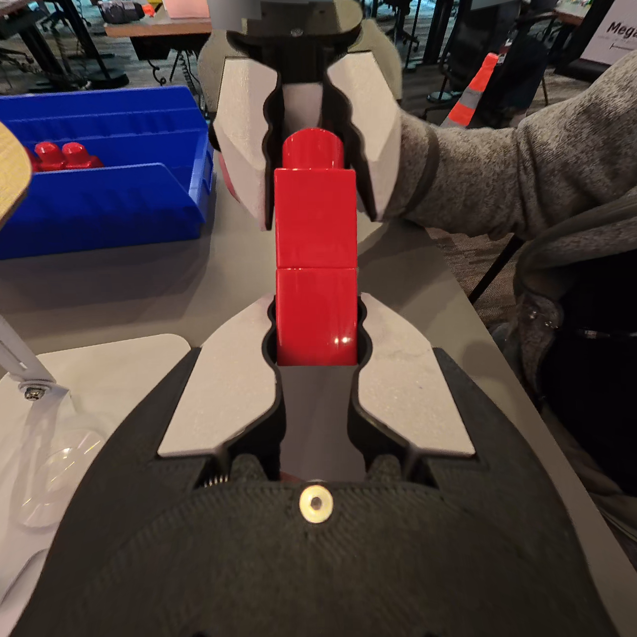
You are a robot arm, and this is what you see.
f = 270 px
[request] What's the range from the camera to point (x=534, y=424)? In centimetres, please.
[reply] 22.3
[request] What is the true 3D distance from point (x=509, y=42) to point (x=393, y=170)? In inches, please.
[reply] 106.8
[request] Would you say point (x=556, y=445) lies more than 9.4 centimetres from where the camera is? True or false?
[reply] True
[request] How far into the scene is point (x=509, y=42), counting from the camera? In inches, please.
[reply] 69.6
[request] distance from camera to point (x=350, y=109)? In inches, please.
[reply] 4.7
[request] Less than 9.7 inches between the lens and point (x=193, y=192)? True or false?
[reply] False
